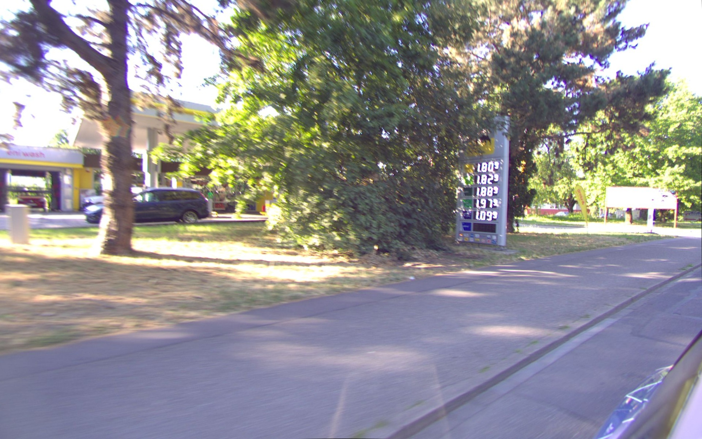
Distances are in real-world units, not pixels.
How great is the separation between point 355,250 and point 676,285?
22.1 ft

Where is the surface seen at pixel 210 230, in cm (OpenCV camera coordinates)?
(-461, 51, 1230)

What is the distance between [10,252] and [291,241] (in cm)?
639

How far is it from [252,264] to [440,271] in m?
4.05

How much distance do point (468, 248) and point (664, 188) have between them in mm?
27439

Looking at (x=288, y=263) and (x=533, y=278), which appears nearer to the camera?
(x=533, y=278)

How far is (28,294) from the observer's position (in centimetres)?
494

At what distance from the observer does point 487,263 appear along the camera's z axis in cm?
892

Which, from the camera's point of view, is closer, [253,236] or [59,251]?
[59,251]

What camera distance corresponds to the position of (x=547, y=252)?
10937mm

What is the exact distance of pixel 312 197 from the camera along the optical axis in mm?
8573

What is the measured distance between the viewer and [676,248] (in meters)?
13.6

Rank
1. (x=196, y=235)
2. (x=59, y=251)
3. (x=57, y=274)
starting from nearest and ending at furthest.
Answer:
(x=57, y=274) → (x=59, y=251) → (x=196, y=235)

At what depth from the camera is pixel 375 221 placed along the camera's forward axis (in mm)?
9463

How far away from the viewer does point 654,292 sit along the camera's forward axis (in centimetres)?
678

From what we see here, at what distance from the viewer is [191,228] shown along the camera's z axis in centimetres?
1249

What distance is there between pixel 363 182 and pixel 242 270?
3.88m

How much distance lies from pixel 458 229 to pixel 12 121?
12.9 metres

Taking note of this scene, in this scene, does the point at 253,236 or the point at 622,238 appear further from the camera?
the point at 622,238

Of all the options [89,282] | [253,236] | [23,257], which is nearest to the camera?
[89,282]

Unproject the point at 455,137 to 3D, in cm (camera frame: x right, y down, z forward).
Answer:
(342, -234, 1134)

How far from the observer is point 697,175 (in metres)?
30.3

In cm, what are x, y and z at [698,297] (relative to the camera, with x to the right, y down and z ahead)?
(613, 138, 631)
